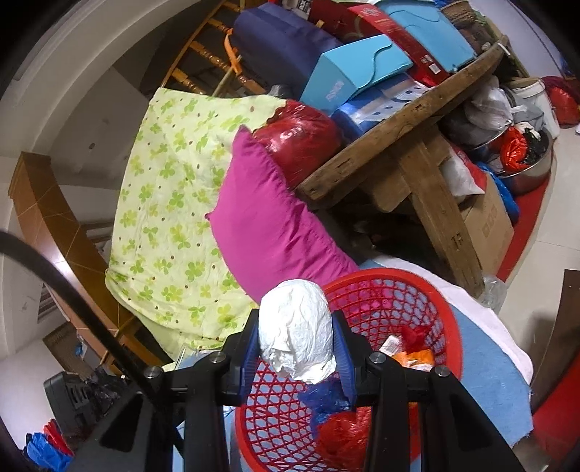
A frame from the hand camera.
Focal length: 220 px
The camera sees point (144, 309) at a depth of 103.6 centimeters.
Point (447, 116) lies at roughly 65.6 centimeters from the camera.
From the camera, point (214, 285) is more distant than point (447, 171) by 62.4 centimeters.
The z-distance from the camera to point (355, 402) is 6.4 centimeters.
